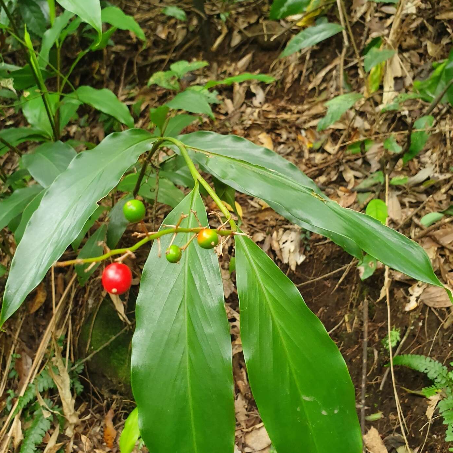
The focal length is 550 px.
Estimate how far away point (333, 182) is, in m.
0.61
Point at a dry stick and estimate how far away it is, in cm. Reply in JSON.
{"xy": [390, 354], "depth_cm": 47.8}
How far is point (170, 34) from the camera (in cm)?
78.9
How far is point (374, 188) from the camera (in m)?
0.57
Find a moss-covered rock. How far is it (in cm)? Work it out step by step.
Location: (111, 354)
Opposite edges: (102, 300), (113, 390)
Span in pixels = √((113 − 102)² + (390 − 300)²) = 91 px
True span ≈ 9.5 cm
Depth = focal length × true span / span in pixels = 550 × 9.5 / 91 = 57.4 cm
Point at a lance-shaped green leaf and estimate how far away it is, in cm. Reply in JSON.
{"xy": [297, 382], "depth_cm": 30.4}
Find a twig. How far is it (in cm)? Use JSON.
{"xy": [364, 396], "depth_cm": 47.7}
